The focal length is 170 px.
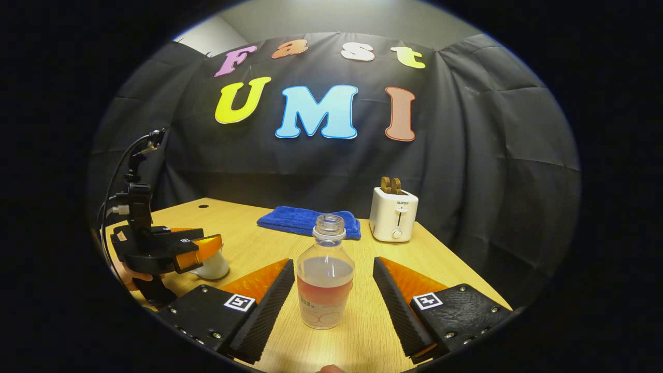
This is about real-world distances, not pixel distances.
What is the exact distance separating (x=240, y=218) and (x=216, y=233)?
0.145m

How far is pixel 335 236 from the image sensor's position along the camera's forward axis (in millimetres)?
137

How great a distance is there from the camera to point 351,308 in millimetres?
202

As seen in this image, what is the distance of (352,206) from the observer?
0.651 metres

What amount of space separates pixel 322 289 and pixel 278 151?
0.624 meters

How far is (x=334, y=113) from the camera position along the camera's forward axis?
0.602m

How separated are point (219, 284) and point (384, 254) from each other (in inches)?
15.12

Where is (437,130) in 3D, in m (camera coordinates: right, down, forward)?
(0.454, -0.296, 0.573)

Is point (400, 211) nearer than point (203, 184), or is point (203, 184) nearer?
point (400, 211)

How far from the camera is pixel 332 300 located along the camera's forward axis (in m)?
0.131

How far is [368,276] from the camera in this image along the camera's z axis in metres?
0.291

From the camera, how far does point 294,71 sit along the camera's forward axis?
0.604 m

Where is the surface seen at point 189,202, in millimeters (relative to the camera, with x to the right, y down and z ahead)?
(-721, 66, 613)

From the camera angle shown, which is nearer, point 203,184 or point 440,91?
point 440,91

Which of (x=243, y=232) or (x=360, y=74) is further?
(x=360, y=74)

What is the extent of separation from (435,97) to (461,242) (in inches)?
30.01

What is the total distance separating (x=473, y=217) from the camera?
1.614ft
